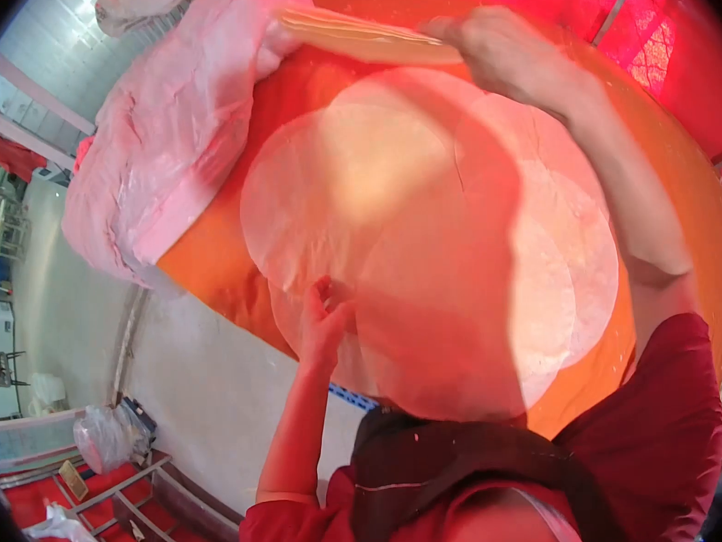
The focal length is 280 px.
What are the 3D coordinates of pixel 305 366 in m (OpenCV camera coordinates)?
(-0.062, 0.107, 0.300)

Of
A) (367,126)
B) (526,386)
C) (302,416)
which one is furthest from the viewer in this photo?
(367,126)

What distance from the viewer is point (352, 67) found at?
0.487m

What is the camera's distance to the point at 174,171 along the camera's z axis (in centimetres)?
42.9

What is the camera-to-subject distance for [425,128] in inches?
18.03

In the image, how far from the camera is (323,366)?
1.007ft

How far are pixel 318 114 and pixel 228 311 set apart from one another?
0.396 m

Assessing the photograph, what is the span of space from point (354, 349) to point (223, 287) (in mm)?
246

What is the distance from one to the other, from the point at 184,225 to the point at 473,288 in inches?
20.54

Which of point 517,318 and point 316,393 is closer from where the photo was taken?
point 316,393

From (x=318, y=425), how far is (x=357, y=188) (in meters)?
0.359

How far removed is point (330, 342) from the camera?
310 mm

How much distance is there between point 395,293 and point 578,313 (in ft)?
1.102

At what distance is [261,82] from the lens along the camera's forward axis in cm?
49.6

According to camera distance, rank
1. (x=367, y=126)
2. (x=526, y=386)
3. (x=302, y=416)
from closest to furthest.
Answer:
(x=302, y=416) → (x=526, y=386) → (x=367, y=126)

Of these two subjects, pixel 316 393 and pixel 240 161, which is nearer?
pixel 316 393

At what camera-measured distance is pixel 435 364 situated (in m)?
0.395

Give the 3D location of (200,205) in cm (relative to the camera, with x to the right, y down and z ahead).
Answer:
(-29.5, -12.0, 45.1)

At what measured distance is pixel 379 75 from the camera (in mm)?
486

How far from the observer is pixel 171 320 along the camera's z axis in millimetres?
1247

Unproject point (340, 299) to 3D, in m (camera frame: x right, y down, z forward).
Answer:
(-0.030, 0.042, 0.417)

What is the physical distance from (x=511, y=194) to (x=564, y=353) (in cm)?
29.4

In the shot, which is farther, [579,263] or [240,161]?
[240,161]
